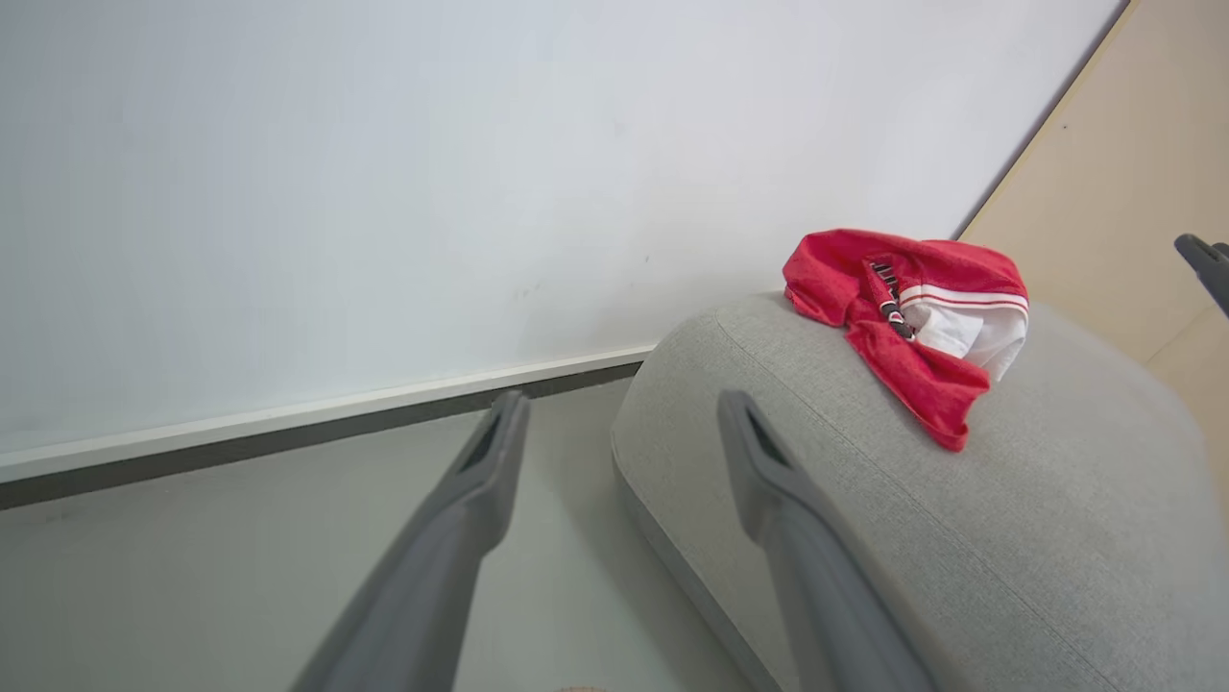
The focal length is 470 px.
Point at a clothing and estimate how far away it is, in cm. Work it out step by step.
Pixel: (927, 296)
Edges: (844, 230), (1001, 376)
Size in pixels = sqrt((1001 - 844)^2 + (376 - 230)^2) = 214 px
Actual size ≈ 20.1 cm
Distance from the camera = focal length * actual size / size in pixels = 470 * 20.1 / 214 = 44.1 cm
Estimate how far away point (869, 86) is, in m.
0.756
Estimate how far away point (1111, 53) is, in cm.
106.5
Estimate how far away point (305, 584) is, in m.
0.468
